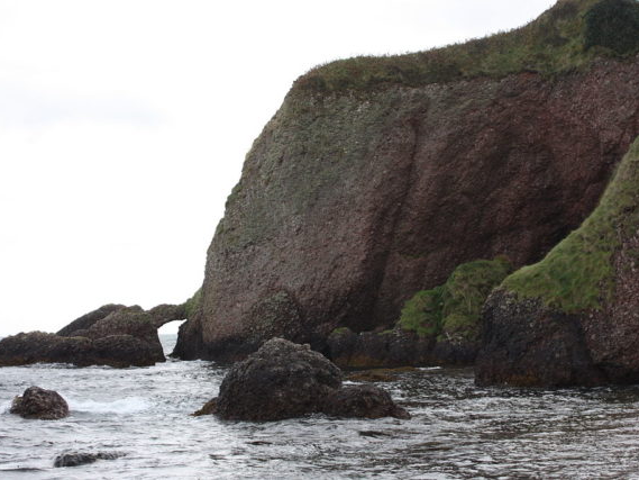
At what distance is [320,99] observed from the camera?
1825 inches

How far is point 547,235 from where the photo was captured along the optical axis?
133 feet

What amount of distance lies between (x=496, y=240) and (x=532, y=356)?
18754mm

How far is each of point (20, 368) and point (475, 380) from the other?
2800 cm

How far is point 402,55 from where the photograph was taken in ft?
154

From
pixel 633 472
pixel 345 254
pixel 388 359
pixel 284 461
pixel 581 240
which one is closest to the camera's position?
pixel 633 472

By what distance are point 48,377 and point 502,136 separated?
980 inches

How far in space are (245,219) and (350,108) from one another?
8773 mm

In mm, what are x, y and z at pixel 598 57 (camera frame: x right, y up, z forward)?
(13878, 9067, 39868)

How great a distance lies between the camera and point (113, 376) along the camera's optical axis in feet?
115

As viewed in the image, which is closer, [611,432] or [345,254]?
[611,432]

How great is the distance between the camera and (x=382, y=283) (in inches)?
1633

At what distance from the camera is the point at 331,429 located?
1573 cm

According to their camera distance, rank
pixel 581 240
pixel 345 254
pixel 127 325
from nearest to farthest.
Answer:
pixel 581 240 < pixel 345 254 < pixel 127 325

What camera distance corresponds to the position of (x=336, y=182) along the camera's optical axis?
4314 cm

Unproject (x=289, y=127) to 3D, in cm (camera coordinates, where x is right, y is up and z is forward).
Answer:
(-177, 654, 4636)

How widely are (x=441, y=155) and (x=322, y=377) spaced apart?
24.8 m

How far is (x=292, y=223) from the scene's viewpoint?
43.5 meters

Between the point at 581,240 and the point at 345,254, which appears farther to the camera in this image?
the point at 345,254

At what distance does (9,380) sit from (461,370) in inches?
722

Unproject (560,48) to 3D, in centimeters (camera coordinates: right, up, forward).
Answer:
(1273, 1007, 4217)

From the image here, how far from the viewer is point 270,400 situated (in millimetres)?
18052

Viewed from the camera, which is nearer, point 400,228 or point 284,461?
point 284,461
